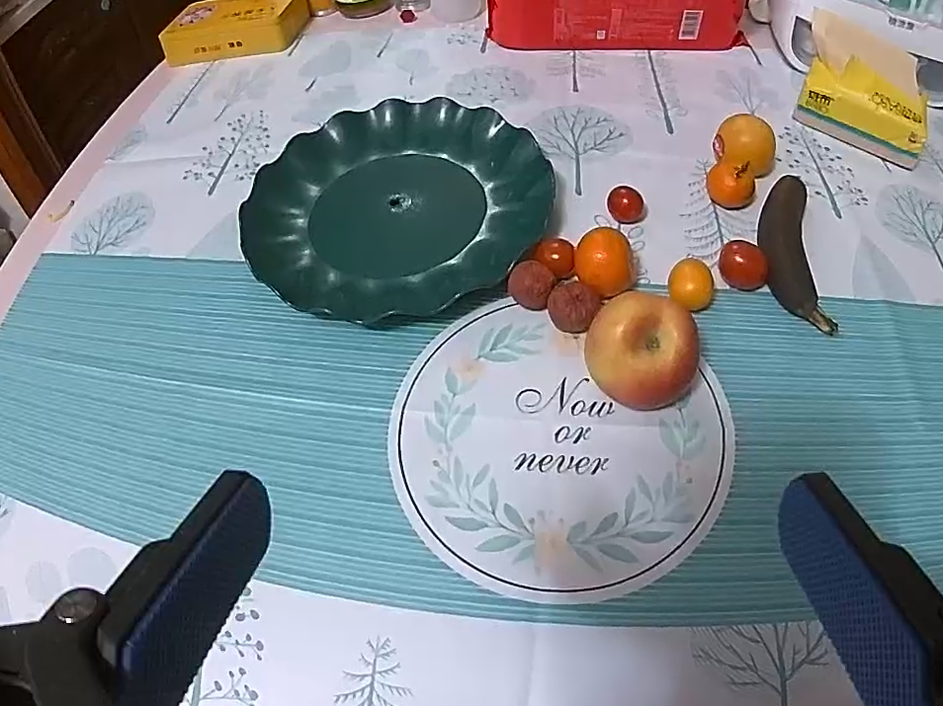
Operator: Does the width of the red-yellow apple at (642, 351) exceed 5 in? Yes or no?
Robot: no
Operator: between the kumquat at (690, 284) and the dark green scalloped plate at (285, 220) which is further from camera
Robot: the dark green scalloped plate
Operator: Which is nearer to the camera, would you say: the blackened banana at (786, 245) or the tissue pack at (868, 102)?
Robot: the blackened banana
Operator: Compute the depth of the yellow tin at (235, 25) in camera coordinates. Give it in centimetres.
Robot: 62.3 cm
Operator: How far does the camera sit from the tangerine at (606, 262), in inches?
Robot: 15.1 in
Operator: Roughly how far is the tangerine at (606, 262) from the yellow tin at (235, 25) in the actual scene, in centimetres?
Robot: 55.9 cm
